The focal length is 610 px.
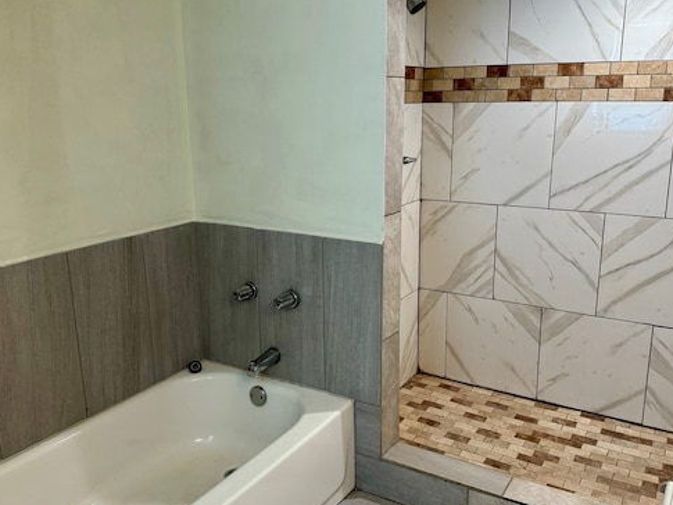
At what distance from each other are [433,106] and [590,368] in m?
1.43

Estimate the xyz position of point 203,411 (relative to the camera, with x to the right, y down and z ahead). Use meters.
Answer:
(-0.55, 0.66, 2.56)

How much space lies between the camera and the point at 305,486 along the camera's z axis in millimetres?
2108

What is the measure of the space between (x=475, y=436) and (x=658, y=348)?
88 centimetres

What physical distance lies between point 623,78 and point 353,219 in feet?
4.26

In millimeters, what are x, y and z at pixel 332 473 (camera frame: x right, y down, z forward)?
(-14, 812, 2254)

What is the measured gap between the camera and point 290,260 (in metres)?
2.37

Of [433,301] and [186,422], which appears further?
[433,301]

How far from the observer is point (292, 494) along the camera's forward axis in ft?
6.68

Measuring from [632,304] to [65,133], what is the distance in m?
2.34

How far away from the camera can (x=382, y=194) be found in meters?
2.14

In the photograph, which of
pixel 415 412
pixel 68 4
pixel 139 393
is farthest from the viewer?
pixel 415 412

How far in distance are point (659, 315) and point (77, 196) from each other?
7.73 feet

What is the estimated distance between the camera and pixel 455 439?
102 inches

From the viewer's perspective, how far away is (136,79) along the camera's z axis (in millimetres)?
2248

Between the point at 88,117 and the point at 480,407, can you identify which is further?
the point at 480,407

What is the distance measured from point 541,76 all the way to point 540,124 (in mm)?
202

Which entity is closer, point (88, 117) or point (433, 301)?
point (88, 117)

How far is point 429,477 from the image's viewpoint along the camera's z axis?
2.22m

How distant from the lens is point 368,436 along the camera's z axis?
2334 millimetres

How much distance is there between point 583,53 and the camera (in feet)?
8.30

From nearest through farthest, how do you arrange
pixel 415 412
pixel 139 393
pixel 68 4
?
pixel 68 4 → pixel 139 393 → pixel 415 412

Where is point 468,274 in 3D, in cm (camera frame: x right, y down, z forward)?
(65, 11, 300)
